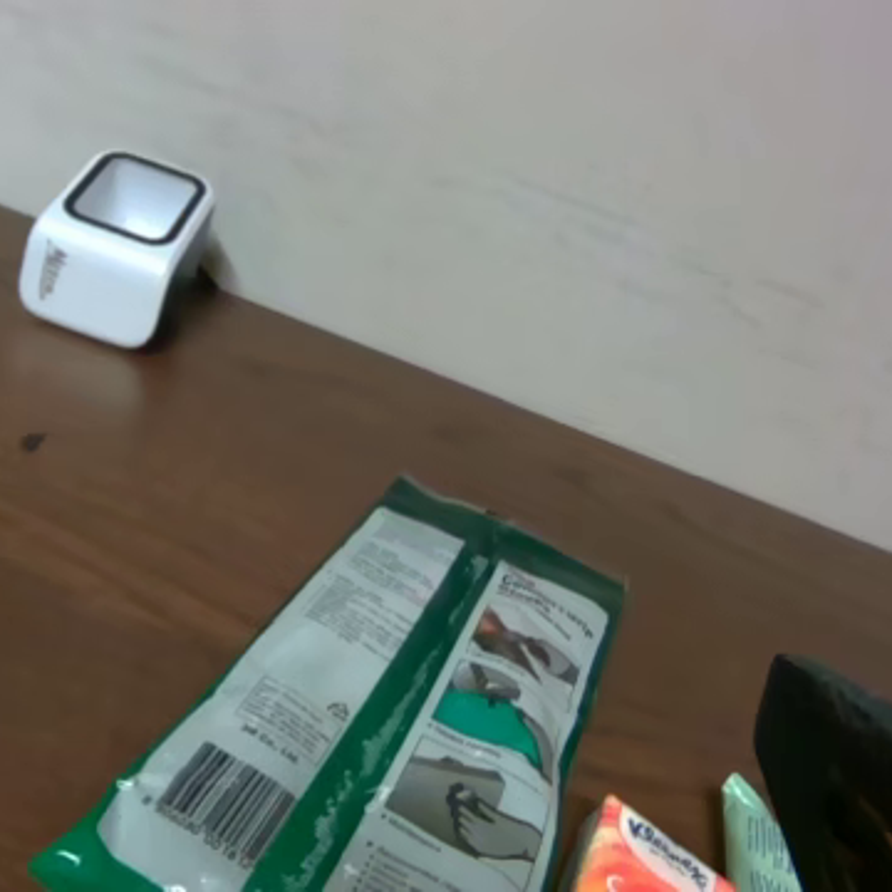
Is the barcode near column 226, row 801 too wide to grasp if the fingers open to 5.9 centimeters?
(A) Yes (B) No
B
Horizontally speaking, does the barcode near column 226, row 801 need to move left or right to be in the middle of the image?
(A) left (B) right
B
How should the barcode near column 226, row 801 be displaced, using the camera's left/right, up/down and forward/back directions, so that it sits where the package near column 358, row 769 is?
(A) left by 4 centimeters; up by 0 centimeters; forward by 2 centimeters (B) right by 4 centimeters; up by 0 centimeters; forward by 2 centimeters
B
